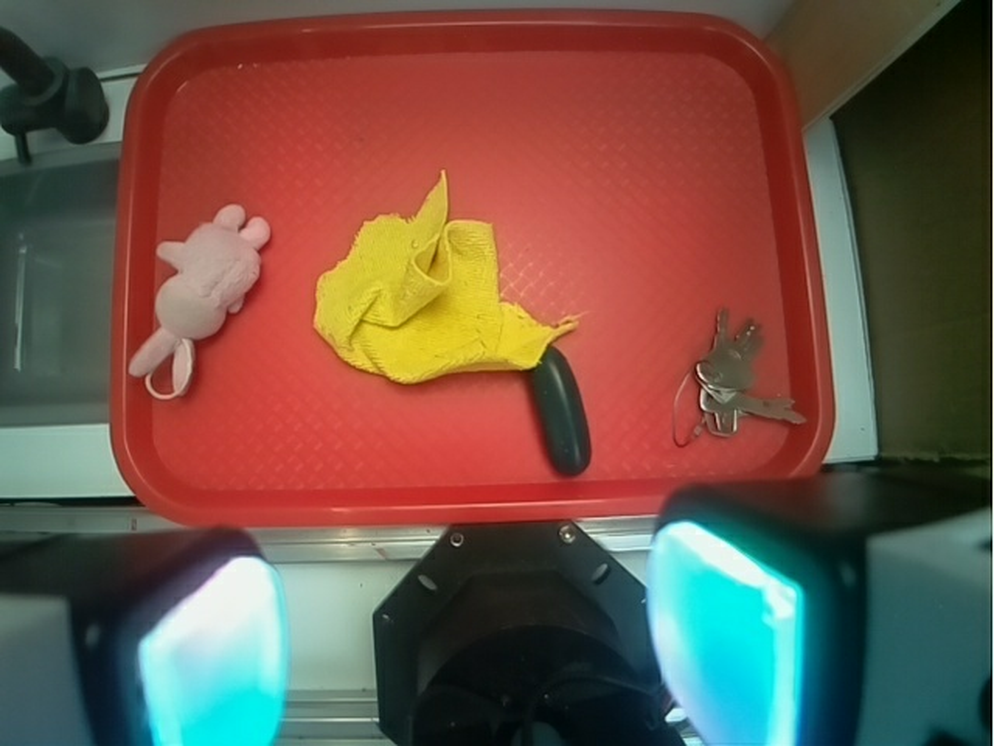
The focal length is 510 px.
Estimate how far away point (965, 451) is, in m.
0.24
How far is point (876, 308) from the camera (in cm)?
29.5
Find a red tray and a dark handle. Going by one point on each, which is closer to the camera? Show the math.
Red tray: pixel (468, 94), depth ~ 31.2 cm
Dark handle: pixel (559, 411), depth ~ 28.3 cm
Compare the depths: 28.3 < 31.2
Closer to the camera: dark handle
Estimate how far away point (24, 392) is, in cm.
30.4
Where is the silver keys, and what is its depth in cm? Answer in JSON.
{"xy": [729, 378], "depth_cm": 28.9}
